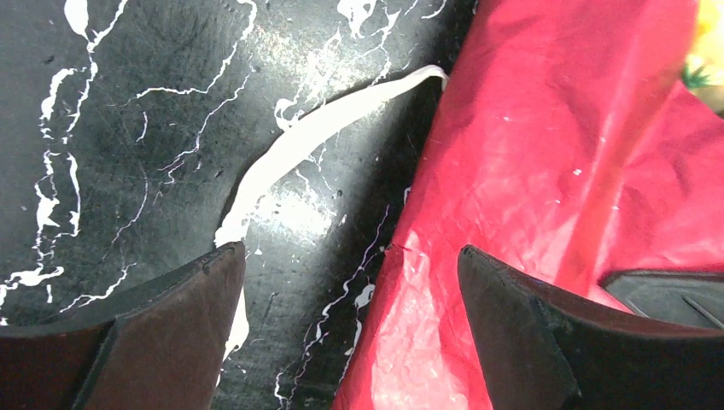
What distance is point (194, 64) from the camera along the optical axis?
0.182 meters

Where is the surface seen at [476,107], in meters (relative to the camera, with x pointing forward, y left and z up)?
(0.181, -0.060, 0.050)

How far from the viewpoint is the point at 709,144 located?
185 mm

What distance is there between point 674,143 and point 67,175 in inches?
12.27

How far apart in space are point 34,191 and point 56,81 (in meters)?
0.056

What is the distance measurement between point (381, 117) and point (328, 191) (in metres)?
0.055

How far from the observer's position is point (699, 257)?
194mm

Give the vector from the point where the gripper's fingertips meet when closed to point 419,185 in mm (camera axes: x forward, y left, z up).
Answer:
(47, -37, 30)

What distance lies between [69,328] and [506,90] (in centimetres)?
18.5

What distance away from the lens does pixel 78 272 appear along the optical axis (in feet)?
0.654

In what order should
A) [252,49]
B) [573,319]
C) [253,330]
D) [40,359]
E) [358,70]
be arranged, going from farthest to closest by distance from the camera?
[253,330] > [358,70] > [252,49] > [573,319] > [40,359]

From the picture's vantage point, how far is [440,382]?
0.690ft

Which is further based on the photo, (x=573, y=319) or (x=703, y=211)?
(x=703, y=211)

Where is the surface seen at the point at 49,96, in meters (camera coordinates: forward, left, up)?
(0.168, 0.142, 0.052)

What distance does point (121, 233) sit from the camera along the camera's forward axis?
0.199 m

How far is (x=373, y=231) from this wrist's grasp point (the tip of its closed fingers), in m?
0.100

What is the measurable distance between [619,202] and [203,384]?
21.9 centimetres

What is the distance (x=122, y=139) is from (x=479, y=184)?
0.181 metres

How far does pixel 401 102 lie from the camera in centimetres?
22.2

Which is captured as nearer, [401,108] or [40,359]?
[40,359]

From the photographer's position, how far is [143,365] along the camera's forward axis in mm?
79

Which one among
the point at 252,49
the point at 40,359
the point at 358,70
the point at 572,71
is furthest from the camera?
the point at 358,70

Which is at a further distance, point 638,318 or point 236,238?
point 236,238

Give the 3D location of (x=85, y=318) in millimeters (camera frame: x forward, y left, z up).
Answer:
(75, 56, -23)

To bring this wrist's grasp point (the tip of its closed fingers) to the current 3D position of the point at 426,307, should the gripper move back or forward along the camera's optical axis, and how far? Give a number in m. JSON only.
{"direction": "forward", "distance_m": 0.052}

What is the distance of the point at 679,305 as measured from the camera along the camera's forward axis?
20.0cm

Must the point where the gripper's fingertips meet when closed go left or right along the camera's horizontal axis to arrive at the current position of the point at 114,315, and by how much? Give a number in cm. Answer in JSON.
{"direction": "left", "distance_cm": 4.8}
